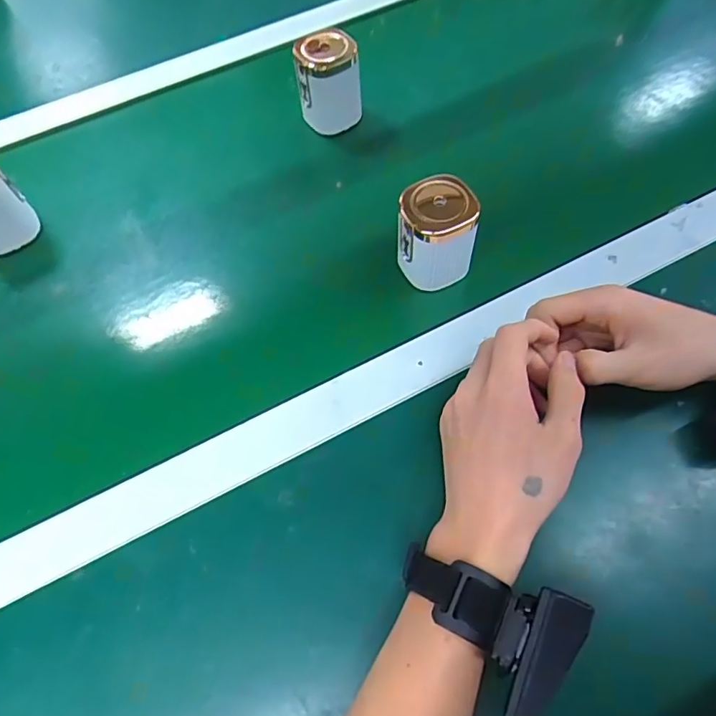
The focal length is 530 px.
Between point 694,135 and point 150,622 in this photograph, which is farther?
point 694,135

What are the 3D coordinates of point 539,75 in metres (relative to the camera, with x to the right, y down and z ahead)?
(0.203, -0.316, 0.590)

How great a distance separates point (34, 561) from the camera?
35.9cm

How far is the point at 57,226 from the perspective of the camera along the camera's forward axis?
0.496 m

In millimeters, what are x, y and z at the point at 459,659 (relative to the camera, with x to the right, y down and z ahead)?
(52, 153, 270)

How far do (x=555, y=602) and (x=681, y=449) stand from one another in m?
0.159

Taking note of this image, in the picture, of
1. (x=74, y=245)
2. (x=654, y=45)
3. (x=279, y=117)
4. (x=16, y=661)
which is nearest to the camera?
(x=16, y=661)

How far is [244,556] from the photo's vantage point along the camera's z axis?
1.133ft

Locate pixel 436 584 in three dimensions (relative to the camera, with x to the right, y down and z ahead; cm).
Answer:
(4.3, 12.4, 29.1)

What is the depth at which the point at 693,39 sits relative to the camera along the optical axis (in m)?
0.700

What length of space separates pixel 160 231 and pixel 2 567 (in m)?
0.299

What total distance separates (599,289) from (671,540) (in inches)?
6.78

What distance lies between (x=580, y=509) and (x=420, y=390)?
137mm

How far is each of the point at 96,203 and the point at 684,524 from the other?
549 mm

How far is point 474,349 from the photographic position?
407 mm

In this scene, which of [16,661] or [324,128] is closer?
[16,661]

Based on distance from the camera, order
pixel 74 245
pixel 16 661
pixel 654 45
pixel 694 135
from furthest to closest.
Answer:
1. pixel 694 135
2. pixel 654 45
3. pixel 74 245
4. pixel 16 661

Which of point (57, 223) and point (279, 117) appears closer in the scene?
point (57, 223)

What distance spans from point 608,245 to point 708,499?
21.2 centimetres

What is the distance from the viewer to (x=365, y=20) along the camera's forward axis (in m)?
0.627

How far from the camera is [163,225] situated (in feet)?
1.631

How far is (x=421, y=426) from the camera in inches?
14.97

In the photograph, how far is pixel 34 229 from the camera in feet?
1.603
